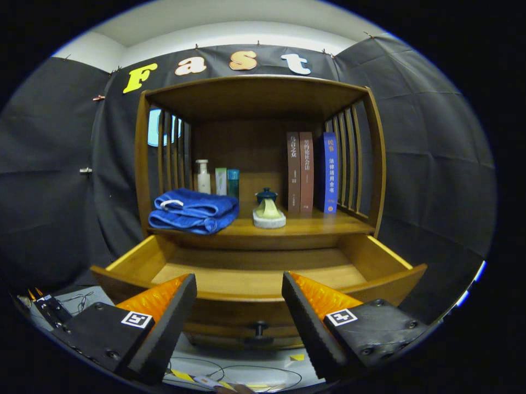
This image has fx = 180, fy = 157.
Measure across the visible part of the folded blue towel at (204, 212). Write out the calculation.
Real size ≈ 20.2 cm
Opposite edges: (154, 206), (237, 217)
Size in the image = √((237 - 154)² + (217 - 206)²) = 84 px
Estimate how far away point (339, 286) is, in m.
0.293
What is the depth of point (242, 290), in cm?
31.9
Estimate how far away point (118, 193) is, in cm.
104.7
